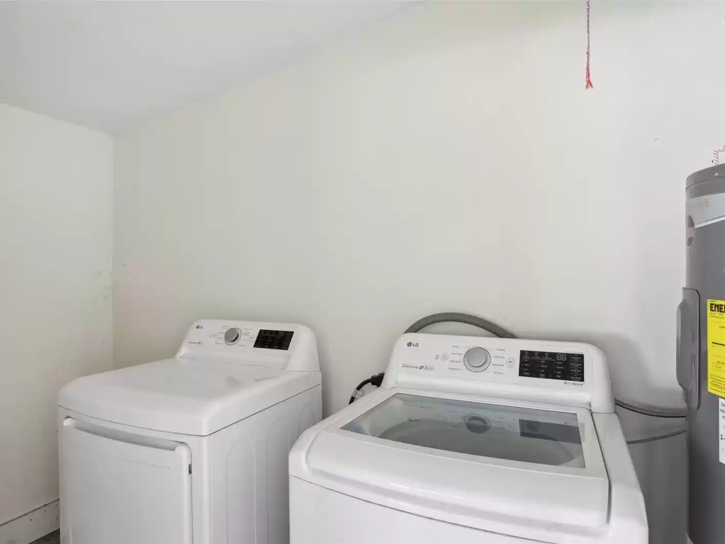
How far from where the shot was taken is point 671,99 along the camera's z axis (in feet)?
3.58

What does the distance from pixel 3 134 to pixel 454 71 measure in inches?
74.4

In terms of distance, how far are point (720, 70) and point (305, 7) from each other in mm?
1188

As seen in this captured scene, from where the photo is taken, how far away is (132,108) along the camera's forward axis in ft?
6.31

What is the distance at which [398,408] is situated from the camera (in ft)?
3.57

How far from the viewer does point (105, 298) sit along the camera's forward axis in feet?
7.04

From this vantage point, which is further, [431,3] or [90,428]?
[431,3]

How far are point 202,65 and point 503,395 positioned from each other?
1612mm

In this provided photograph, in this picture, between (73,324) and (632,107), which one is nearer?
(632,107)

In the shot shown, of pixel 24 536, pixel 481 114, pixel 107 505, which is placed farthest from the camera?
pixel 24 536

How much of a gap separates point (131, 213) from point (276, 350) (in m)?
1.23

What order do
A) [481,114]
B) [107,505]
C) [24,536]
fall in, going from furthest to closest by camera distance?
1. [24,536]
2. [481,114]
3. [107,505]

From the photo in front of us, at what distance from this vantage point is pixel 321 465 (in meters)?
0.78

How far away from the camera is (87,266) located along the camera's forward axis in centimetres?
206

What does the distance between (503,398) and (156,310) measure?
1.66 meters

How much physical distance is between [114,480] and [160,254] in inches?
46.2

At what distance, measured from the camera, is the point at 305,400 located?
1374mm

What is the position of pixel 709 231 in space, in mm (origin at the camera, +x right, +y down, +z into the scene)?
(595, -69, 708)

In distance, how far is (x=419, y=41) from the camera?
1.42 metres

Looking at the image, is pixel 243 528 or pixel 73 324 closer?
pixel 243 528

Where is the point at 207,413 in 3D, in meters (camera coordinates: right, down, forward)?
(-0.37, 0.34, 0.99)

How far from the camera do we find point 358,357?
1.50m

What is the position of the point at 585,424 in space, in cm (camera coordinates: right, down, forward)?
(49, 34, 91)
